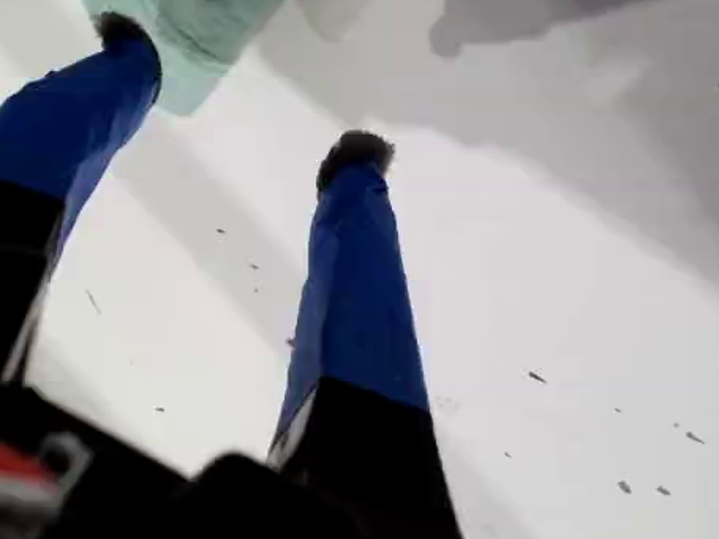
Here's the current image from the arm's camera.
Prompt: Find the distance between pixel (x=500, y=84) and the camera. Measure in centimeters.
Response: Roughly 16.6cm.

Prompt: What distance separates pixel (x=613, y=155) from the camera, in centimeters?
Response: Approximately 16.4cm.

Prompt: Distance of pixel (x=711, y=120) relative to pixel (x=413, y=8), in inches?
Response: Just about 2.5in.

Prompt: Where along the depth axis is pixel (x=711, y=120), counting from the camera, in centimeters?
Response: 15.1cm or so.

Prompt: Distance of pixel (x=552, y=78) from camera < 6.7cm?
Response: Nope.

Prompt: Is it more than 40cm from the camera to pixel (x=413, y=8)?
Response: Nope.

